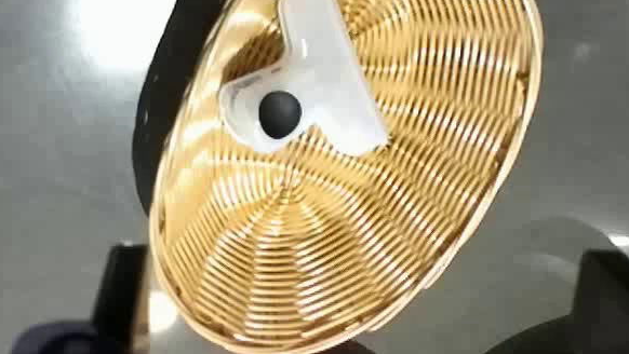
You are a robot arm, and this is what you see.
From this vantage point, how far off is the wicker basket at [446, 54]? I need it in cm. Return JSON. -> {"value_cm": 40.1}
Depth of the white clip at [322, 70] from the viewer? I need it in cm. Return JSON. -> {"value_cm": 36.7}
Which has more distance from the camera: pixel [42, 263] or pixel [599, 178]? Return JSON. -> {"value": "pixel [599, 178]"}
